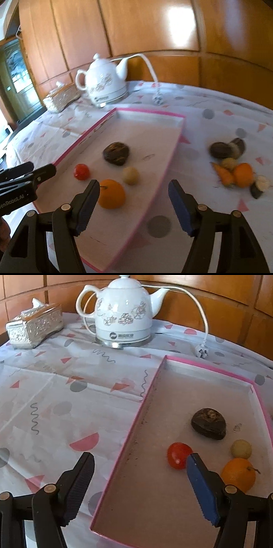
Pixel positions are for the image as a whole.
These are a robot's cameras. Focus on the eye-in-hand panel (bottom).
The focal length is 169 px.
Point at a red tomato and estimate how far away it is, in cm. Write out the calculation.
Position in the image: (178, 456)
Endpoints: (172, 468), (183, 443)
Apparent span = sqrt((183 - 172)^2 + (468 - 443)^2) = 27 px
True span: about 2.8 cm
Depth = focal length * true span / apparent span = 169 * 2.8 / 27 = 17.5 cm
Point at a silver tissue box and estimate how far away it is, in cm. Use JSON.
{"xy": [34, 328], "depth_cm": 36.3}
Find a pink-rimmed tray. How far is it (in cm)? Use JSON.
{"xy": [207, 368], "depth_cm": 29.1}
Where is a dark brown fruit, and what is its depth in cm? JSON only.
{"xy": [208, 423], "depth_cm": 19.1}
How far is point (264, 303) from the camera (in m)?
0.312
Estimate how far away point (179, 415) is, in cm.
23.0
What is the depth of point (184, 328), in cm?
43.1
